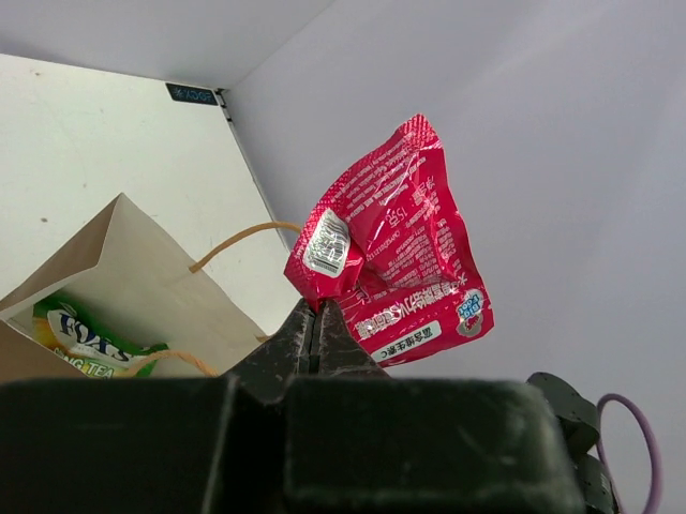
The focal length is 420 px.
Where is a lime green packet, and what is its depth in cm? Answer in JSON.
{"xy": [65, 329], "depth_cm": 35.9}
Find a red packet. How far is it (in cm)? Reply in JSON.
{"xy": [382, 248], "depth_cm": 14.2}
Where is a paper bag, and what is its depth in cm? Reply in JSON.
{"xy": [122, 267], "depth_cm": 30.8}
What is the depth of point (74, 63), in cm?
58.5
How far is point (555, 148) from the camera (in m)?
0.60
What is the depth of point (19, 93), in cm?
50.7
